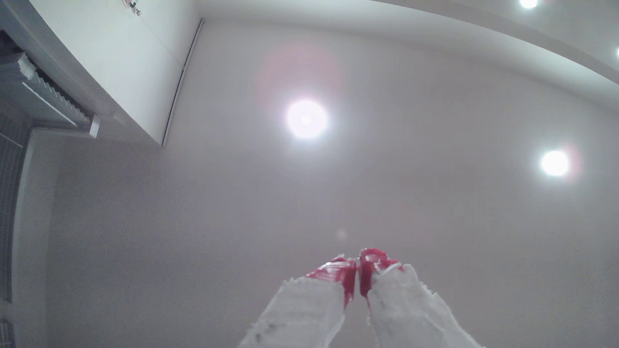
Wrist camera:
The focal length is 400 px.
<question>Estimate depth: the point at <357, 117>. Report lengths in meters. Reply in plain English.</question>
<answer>The z-distance from the camera to the point at <357, 117> is 1.119 m.</answer>
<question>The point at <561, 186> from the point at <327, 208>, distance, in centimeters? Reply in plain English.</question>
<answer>distance from the point at <561, 186> to the point at <327, 208> is roughly 78.2 cm</answer>
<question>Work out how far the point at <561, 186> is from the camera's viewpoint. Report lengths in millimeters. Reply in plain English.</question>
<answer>In camera coordinates, the point at <561, 186> has a depth of 1105 mm.</answer>
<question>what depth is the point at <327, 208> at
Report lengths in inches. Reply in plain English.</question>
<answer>The depth of the point at <327, 208> is 41.9 in.</answer>
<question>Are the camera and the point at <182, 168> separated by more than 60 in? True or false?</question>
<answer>False.</answer>
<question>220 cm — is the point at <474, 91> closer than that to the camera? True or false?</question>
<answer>True.</answer>
